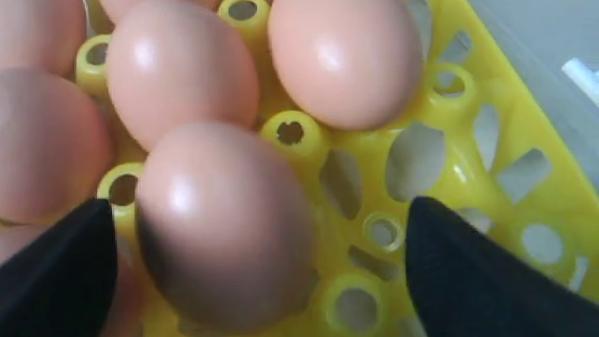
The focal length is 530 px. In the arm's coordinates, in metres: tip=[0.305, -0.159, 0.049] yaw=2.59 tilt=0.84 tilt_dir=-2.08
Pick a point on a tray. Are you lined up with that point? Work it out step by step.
Tray: at (470, 155)
Where the gripper would land if lowered vertically: (260, 239)
Gap right in the picture ~ 0.060 m
Gap up in the picture ~ 0.029 m
Picture right, in the arm's axes = (cos(yaw), sin(yaw)) = (cos(2.59), sin(2.59)) = (-0.852, 0.524)
Picture up, in the arm's axes = (-sin(yaw), cos(yaw)) = (-0.524, -0.852)
Move = gap right * picture right + gap up * picture up = 0.060 * (-0.852, 0.524) + 0.029 * (-0.524, -0.852) = (-0.066, 0.007) m
Goal = tip + move = (0.305, -0.159) + (-0.066, 0.007) = (0.239, -0.152) m
Distance to move = sqrt((-0.066)**2 + 0.007**2) = 0.066 m
Lined up (within 0.02 m)? 0.066 >= 0.02, so no
